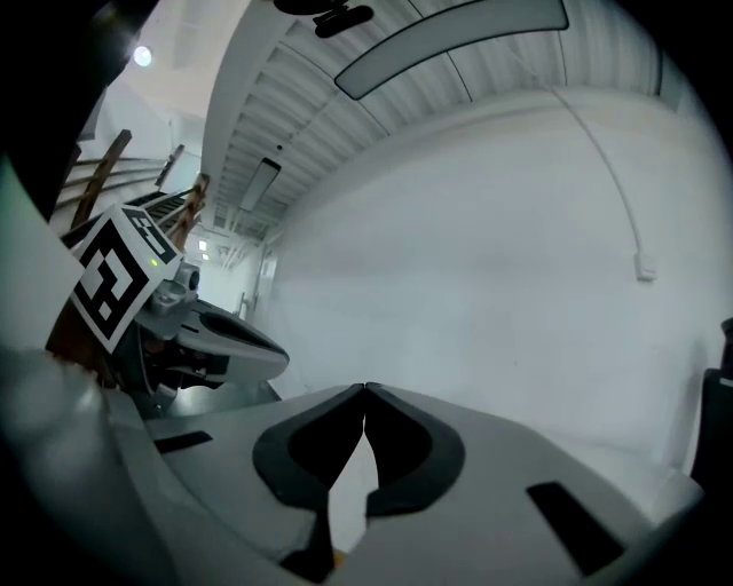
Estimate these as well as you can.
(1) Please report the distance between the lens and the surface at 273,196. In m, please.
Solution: 2.52
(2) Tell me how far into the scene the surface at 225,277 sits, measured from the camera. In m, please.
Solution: 4.73
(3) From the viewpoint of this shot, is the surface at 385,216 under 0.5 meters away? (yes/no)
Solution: no
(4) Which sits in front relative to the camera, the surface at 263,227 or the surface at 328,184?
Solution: surface at 328,184
